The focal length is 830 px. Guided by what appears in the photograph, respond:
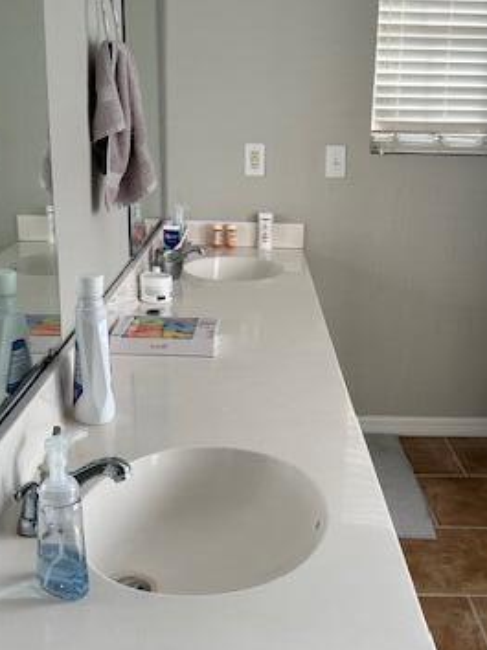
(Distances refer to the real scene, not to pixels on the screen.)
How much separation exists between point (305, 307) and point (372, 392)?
1252mm

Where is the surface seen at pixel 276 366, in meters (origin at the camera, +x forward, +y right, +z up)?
(1.84, 0.07, -0.09)

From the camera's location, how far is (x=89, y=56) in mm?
1858

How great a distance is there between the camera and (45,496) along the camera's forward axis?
0.97 metres

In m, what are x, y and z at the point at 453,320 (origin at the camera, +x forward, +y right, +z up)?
(3.44, 0.88, 0.02)

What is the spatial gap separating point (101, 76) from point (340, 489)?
1.12 m

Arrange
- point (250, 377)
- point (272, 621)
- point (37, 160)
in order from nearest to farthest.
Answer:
point (272, 621)
point (37, 160)
point (250, 377)

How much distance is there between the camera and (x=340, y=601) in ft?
3.19

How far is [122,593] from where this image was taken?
0.99 meters

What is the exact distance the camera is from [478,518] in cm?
285

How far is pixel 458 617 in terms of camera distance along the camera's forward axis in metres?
2.30

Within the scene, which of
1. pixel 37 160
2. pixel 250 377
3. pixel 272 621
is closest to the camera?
pixel 272 621

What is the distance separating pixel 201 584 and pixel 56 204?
72 centimetres

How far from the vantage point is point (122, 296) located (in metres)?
2.32

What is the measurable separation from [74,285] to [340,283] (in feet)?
6.10

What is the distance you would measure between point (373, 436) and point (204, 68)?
165 centimetres

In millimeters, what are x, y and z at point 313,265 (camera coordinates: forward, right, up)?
(3370, 285, 241)

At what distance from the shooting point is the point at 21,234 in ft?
4.32

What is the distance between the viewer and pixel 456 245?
11.0ft

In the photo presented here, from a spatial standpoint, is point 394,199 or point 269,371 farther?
point 394,199

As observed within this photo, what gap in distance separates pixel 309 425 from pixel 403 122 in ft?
6.82

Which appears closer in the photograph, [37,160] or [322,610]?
[322,610]
